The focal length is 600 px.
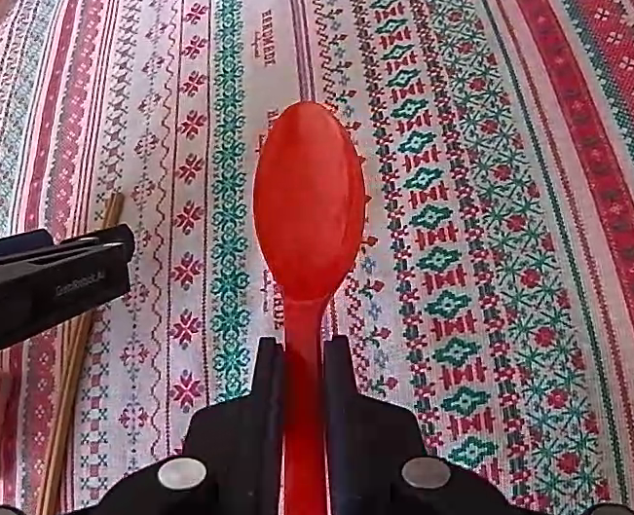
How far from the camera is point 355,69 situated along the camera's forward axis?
27.0 cm

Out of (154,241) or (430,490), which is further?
(154,241)

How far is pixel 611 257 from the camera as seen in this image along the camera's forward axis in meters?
0.187

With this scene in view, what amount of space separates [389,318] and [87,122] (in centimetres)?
23.9

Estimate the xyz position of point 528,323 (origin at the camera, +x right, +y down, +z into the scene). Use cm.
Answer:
(7.1, 2.3, 19.4)

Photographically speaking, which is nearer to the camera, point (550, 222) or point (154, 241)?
point (550, 222)

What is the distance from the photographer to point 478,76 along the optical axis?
0.237 meters

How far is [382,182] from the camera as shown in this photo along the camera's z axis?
0.242 metres

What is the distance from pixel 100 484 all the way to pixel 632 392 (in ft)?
0.723

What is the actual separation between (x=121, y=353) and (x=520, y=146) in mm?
198

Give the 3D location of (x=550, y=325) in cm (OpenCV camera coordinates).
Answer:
(7.8, 2.4, 19.0)

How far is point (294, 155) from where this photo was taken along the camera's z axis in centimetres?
13.3

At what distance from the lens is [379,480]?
80 millimetres

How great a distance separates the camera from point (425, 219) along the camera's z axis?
0.225 m

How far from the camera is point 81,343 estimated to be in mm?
282

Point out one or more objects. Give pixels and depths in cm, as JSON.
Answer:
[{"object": "chopsticks", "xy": [66, 396], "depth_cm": 27.1}, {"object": "red plastic spoon", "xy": [312, 202], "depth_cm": 13.1}]

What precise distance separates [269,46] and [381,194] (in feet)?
0.384

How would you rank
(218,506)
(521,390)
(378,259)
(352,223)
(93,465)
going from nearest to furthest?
(218,506) → (352,223) → (521,390) → (378,259) → (93,465)
